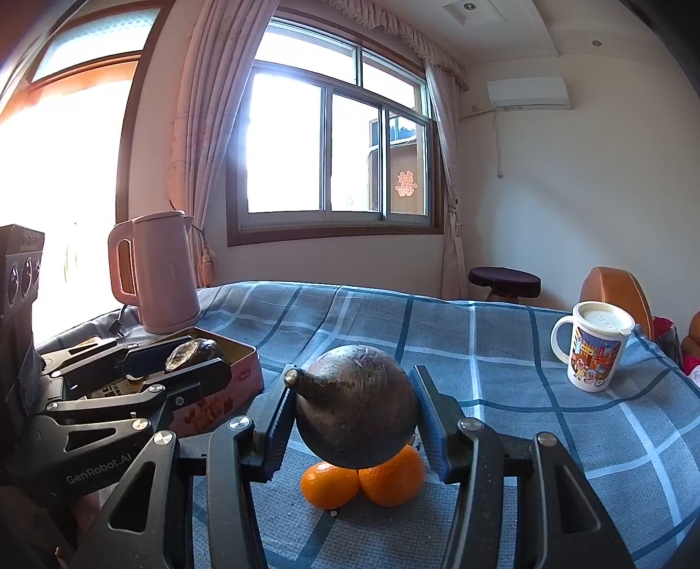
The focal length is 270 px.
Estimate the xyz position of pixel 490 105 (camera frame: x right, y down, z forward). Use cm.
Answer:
(130.3, -186.3, 179.6)

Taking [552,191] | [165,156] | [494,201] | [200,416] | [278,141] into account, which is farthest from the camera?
[494,201]

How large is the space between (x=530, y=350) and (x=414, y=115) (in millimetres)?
2230

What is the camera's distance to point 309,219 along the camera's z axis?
148.9 cm

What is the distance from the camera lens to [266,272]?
132.5 centimetres

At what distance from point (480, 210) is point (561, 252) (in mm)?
872

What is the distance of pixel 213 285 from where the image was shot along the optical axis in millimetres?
1041

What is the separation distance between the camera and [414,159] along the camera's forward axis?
207.4cm

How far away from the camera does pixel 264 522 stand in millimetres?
129

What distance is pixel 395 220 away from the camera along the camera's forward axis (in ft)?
6.466

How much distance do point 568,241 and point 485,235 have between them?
0.827 meters

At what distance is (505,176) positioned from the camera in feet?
6.417

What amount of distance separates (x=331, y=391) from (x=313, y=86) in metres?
1.834

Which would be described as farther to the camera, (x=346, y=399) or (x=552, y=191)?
(x=552, y=191)

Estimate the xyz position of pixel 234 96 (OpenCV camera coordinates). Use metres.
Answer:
(-0.532, -0.918, 0.849)

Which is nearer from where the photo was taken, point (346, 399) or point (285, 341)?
point (346, 399)

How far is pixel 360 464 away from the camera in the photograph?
3.34 inches
